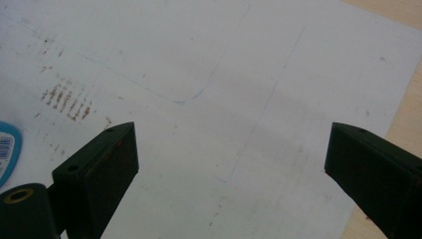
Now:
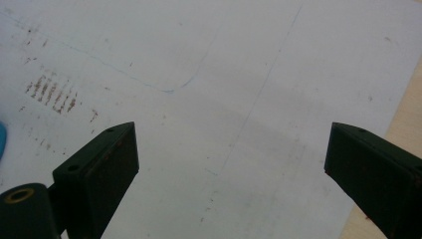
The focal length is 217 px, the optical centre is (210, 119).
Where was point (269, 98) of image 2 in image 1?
[274, 110]
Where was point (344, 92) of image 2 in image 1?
[344, 106]
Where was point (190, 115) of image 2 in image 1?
[200, 124]
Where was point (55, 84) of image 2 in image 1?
[70, 92]
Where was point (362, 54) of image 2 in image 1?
[360, 72]
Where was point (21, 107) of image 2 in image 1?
[36, 113]
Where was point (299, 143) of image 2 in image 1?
[302, 154]
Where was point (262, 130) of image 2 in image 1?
[268, 141]
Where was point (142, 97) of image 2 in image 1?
[155, 106]
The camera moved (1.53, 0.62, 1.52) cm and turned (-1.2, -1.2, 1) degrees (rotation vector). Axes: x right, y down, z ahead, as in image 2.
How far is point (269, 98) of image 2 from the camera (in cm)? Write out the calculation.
Same point in image 1: (274, 110)
Lens distortion: small
Without the rotation = (274, 110) rotated by (1.2, 1.2, -1) degrees = (279, 104)
Shift in x = 279 − 269 = 10 px
Pixels from centre = 279 − 210 = 69 px
Depth = (focal length × move right − pixels from centre × move ahead) / shift = (217 × 1.53 − 69 × 1.52) / 10 = (332.01 − 104.88) / 10 = 227.13 / 10 = 22.7 cm
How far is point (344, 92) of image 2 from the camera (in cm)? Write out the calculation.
Same point in image 1: (344, 106)
Lens distortion: small
Without the rotation = (344, 106) rotated by (1.2, 1.2, -1) degrees = (350, 99)
Shift in y = 99 − 92 = 7 px, too small to triangulate
Depth by eye ≈ 21.6 cm
